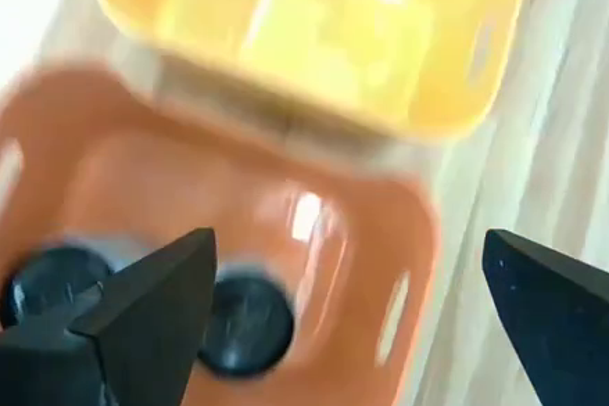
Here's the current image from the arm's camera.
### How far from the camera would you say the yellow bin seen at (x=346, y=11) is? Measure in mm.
412 mm or so.

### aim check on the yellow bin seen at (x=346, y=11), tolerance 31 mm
Nope

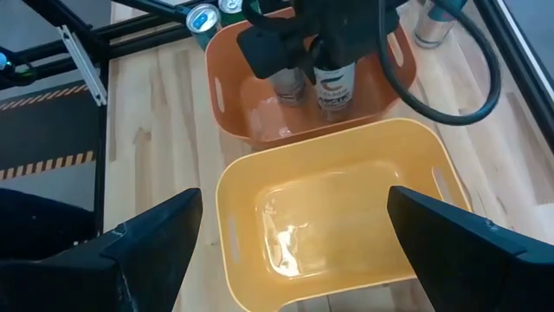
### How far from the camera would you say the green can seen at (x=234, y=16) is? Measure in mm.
428 mm or so.

